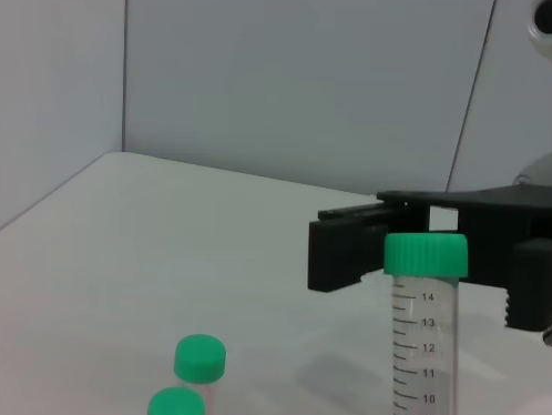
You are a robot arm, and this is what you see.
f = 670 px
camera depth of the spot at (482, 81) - 72.8 cm
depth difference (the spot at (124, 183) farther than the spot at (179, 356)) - 42.5 cm
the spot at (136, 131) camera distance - 78.1 cm
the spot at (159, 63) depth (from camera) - 74.5 cm
